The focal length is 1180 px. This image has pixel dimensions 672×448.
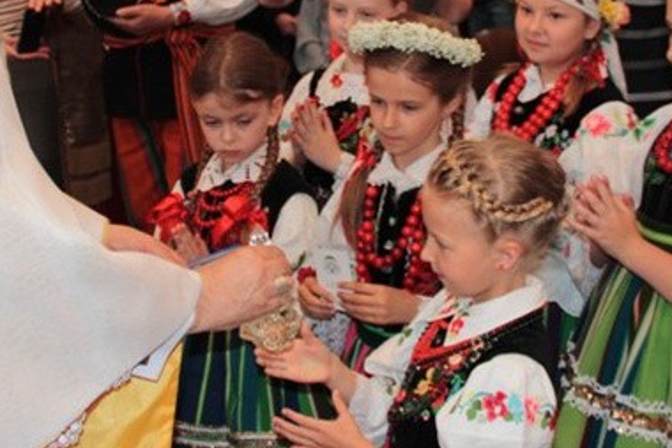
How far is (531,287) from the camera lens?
78.7 inches

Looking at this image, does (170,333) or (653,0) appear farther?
(653,0)

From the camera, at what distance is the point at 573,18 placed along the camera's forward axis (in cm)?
283

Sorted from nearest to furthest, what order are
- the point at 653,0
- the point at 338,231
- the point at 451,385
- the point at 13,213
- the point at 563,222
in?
1. the point at 13,213
2. the point at 451,385
3. the point at 563,222
4. the point at 338,231
5. the point at 653,0

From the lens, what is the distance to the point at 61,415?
163cm

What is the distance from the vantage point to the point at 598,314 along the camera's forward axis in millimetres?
2441

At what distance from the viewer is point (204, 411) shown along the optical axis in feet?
8.42

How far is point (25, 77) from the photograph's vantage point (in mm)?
4858

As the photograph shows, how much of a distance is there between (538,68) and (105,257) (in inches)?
61.8

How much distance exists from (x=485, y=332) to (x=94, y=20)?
266 centimetres

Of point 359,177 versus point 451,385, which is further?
point 359,177

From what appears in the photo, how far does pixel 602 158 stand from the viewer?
8.37 feet

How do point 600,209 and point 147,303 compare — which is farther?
point 600,209

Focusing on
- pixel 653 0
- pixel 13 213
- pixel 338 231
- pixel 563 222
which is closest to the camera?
pixel 13 213

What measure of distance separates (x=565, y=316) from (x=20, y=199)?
1509 mm

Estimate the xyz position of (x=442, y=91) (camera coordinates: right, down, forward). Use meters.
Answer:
(0.23, -0.29, 2.54)

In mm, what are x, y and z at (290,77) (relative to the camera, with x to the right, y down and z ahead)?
(-194, -633, 5078)

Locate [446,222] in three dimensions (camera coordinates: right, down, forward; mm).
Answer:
(186, -3, 1984)

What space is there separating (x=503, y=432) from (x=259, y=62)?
3.88ft

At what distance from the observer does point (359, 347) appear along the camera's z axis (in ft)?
8.47

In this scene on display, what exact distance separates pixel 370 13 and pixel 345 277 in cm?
70

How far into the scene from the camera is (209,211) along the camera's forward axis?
2.70 metres

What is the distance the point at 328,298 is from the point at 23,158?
1074 millimetres
